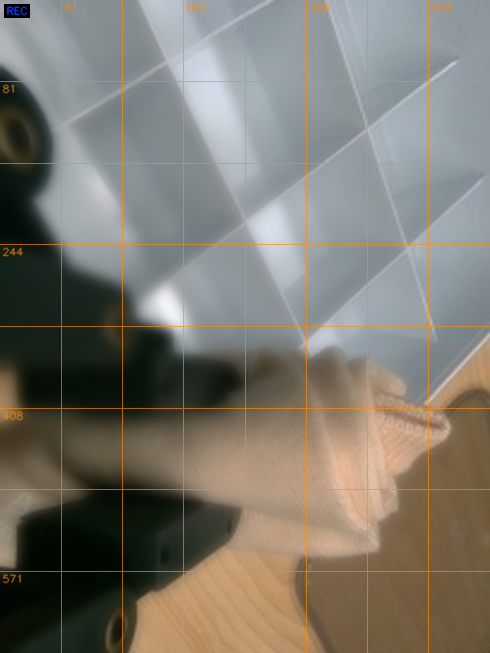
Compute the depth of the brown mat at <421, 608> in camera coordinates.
0.419m.
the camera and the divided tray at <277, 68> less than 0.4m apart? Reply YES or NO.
YES.
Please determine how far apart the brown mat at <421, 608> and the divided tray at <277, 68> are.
0.415m.
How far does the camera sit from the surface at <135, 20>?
0.189m.
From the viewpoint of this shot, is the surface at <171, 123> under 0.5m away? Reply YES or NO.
YES.
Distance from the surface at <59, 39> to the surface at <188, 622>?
0.297m.
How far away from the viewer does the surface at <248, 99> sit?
0.275m.
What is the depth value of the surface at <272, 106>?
0.281m.
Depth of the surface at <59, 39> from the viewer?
0.221m.
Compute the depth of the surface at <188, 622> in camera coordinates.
0.285m.
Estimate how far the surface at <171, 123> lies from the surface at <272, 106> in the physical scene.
0.090m.
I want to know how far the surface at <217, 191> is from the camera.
0.215m.
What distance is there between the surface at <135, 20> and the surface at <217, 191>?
0.062m.
